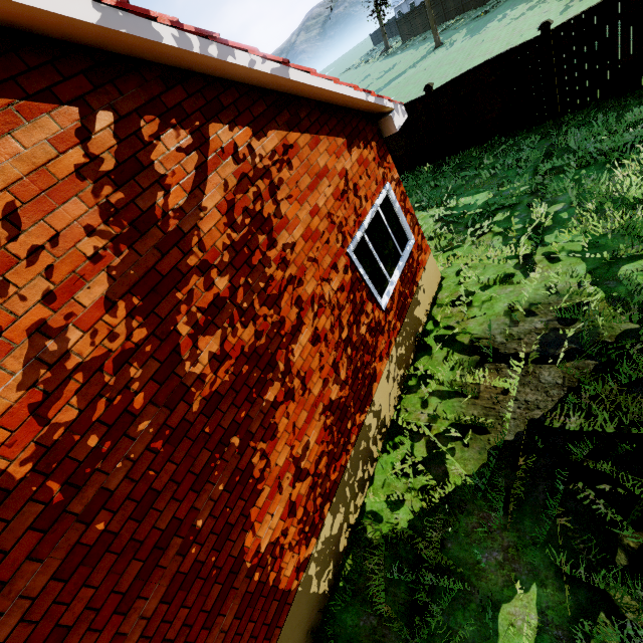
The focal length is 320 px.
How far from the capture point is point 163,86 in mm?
3027

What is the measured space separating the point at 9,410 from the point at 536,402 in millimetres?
6042

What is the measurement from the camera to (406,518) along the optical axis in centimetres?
467

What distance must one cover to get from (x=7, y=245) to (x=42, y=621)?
269 centimetres

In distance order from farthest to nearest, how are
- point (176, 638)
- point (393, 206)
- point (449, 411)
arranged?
point (393, 206), point (449, 411), point (176, 638)

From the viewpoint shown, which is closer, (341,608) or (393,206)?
(341,608)

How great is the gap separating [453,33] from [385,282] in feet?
117

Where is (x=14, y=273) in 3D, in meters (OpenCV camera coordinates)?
(-2.14, -0.33, 2.24)

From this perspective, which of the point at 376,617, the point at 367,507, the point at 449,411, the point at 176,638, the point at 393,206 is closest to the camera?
the point at 176,638

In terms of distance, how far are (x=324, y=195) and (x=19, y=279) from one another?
11.9 feet

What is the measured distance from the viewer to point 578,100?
32.6 feet

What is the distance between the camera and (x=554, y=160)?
28.2ft

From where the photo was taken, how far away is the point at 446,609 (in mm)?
3865

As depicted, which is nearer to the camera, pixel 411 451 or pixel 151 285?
pixel 151 285

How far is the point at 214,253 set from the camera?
133 inches

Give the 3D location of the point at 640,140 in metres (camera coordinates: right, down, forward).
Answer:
(7.34, -4.17, 7.39)

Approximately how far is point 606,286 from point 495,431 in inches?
127

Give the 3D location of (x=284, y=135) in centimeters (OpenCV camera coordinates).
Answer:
(-47, -241, 416)

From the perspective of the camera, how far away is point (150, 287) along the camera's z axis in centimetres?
290

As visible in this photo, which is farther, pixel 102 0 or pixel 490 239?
pixel 490 239

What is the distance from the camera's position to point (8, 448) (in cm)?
220

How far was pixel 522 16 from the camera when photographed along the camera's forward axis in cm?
1991

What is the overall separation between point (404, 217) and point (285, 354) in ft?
13.3
